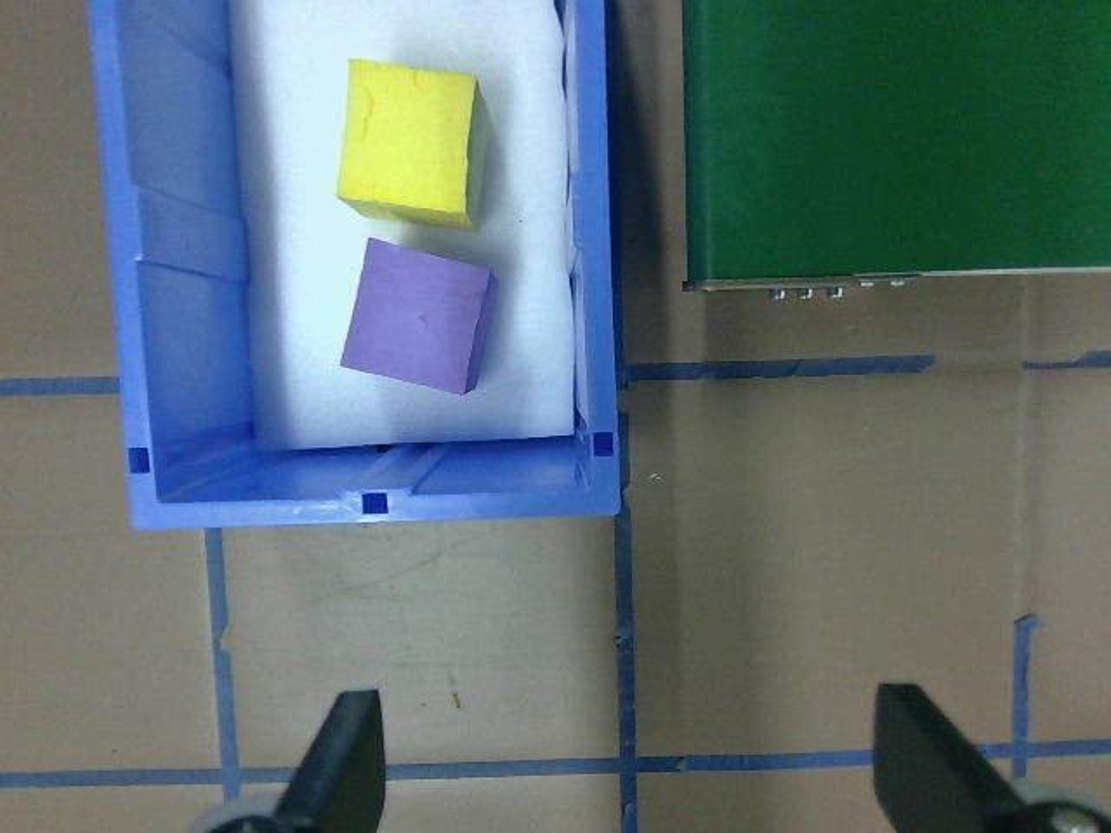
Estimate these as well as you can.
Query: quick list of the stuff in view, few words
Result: blue bin, white liner, yellow block, purple block, green flat-topped object, blue tape, gripper fingers
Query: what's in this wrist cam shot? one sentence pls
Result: A gripper's two dark fingers are over a brown surface marked with blue tape, with a blue bin holding a yellow and a purple block, and a green panel or box at the upper right.
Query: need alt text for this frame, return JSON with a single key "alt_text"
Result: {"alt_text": "Overhead view of a blue bin with two colored blocks inside, next to a green flat-topped object on a taped brown surface, with gripper fingers at the bottom edge."}
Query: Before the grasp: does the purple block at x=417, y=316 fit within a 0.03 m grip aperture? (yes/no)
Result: no
